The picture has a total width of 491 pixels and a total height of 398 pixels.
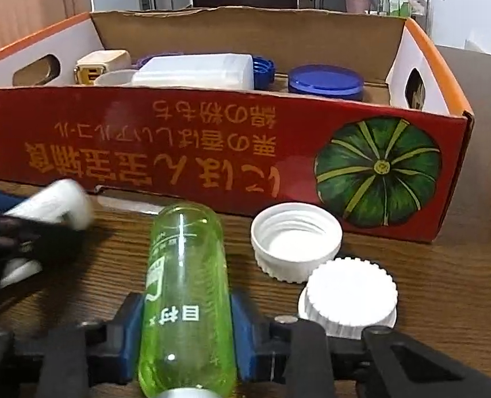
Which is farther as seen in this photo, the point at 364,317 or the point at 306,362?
the point at 364,317

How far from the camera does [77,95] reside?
0.649 ft

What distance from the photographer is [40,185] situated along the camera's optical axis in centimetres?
24.7

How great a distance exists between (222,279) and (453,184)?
117 mm

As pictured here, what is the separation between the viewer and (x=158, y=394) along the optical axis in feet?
0.338

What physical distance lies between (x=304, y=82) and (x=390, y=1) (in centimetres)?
170.4

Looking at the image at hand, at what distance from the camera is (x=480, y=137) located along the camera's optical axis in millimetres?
303

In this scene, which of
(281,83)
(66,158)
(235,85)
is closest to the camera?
(66,158)

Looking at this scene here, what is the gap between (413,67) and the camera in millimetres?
286

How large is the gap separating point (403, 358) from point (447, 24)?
176.2 centimetres

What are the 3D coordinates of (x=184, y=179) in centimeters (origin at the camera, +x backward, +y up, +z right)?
(-21.5, 1.0, -3.1)

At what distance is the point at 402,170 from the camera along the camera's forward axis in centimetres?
18.2

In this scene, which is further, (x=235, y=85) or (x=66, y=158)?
(x=235, y=85)

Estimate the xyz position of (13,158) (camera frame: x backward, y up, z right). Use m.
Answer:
(-0.238, 0.026, -0.144)

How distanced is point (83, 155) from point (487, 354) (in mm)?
222

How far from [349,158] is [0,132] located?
19.9 centimetres

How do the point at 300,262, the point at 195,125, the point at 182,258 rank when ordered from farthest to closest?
1. the point at 195,125
2. the point at 300,262
3. the point at 182,258

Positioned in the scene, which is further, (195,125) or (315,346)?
(195,125)

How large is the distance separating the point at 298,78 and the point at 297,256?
0.668 feet

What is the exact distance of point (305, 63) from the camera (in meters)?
0.379

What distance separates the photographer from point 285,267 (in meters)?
0.177

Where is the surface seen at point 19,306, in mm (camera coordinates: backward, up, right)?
(-169, -49, -101)

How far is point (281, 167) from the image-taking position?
0.196m
